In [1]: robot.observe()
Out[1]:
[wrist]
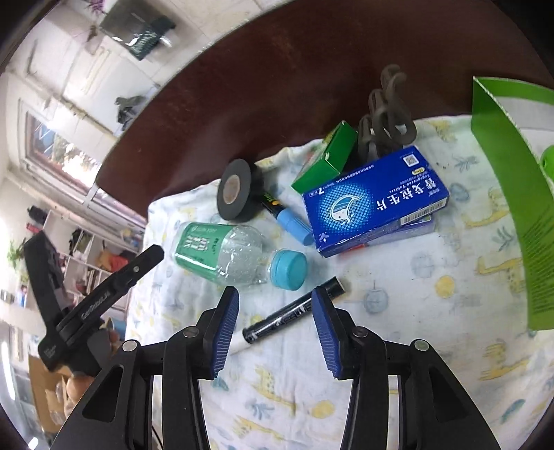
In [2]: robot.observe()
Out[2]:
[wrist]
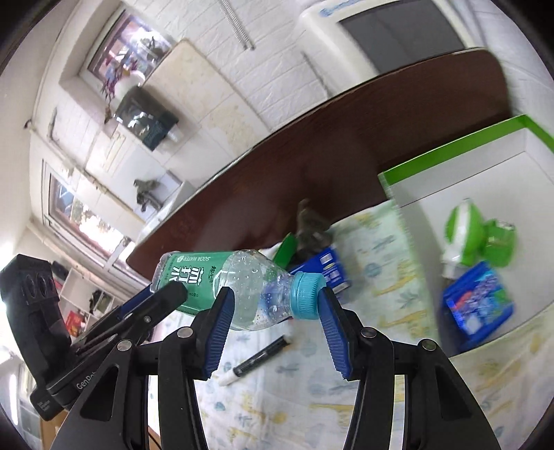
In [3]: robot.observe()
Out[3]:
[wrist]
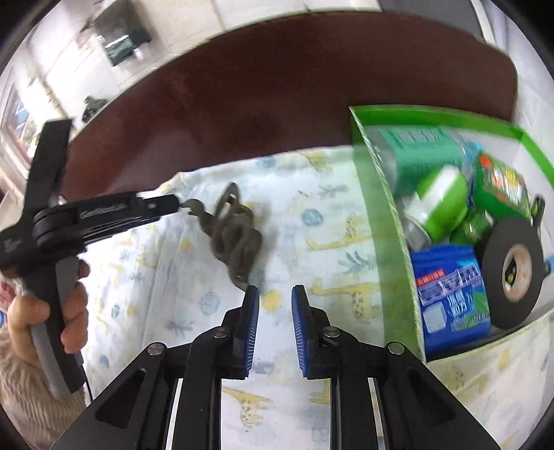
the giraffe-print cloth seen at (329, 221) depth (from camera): 0.183 metres
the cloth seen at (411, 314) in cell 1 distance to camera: 0.122 metres
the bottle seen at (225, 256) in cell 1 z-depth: 0.169 metres
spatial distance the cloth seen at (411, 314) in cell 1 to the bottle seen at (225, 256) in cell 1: 0.150 metres
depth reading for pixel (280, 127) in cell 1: 0.199 metres
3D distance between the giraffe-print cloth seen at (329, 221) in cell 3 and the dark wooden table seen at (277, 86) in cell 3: 0.130 metres
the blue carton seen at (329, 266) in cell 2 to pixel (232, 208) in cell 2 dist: 0.151 metres
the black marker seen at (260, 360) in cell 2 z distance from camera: 0.240 metres
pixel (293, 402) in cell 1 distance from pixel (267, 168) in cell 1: 0.237 metres
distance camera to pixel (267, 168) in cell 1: 0.236 metres
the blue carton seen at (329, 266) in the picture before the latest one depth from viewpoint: 0.234 metres
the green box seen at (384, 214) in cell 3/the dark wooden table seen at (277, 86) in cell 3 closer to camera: the green box
